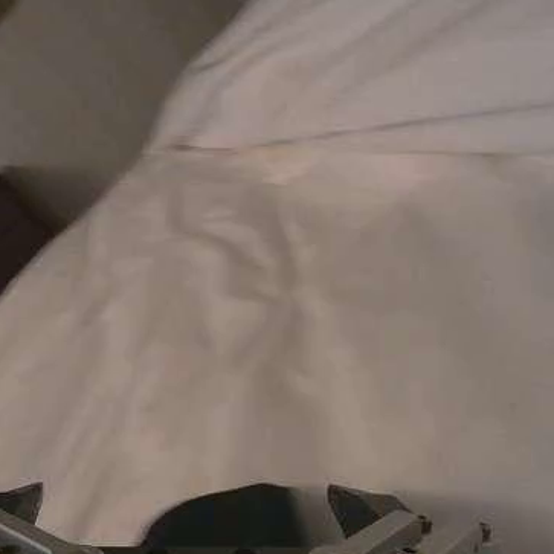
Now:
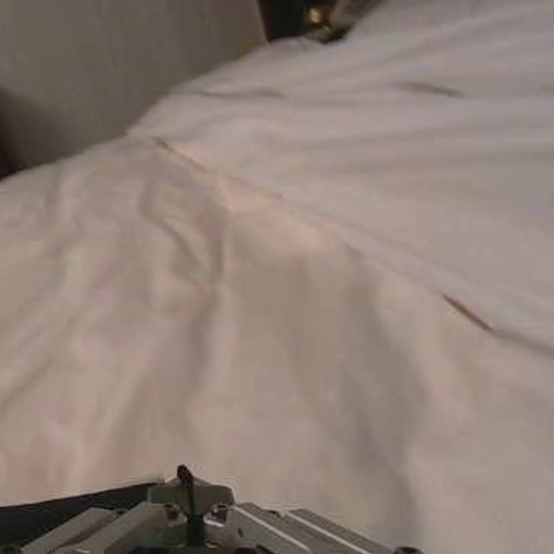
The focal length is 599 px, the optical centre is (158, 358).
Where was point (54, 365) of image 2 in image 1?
[109, 481]
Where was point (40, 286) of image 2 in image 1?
[80, 366]
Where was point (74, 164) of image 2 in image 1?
[99, 208]
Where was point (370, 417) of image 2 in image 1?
out of view
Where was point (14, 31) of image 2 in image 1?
[16, 110]
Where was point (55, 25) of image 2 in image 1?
[51, 87]
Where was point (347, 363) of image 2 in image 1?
out of view
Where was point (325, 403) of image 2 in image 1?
out of view
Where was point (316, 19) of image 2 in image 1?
out of view
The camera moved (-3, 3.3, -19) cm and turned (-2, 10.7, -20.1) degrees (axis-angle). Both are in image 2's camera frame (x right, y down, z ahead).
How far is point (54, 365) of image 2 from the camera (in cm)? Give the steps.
Match in image 1: (109, 481)
Lens distortion: small
Corrected for the turn = (109, 481) rotated by (2, -10.7, 20.1) degrees = (-41, 419)
Parallax in x = -41 − 54 = -95 px
Pixels from centre = -41 − 158 = -199 px
Depth = (focal length × move right − pixels from centre × move ahead) ÷ parallax = (599 × (-3) − (-199) × (-19)) ÷ (-95) = (-1797 − 3781) ÷ (-95) = -5578 ÷ (-95) = 58.7 cm
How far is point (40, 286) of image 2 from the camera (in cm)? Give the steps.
Match in image 1: (80, 366)
Lens distortion: small
Corrected for the turn = (80, 366) rotated by (2, -10.7, 20.1) degrees = (-30, 297)
Parallax in x = -30 − 40 = -70 px
Pixels from centre = -30 − 158 = -188 px
Depth = (focal length × move right − pixels from centre × move ahead) ÷ parallax = (599 × (-3) − (-188) × (-19)) ÷ (-70) = (-1797 − 3572) ÷ (-70) = -5369 ÷ (-70) = 76.7 cm
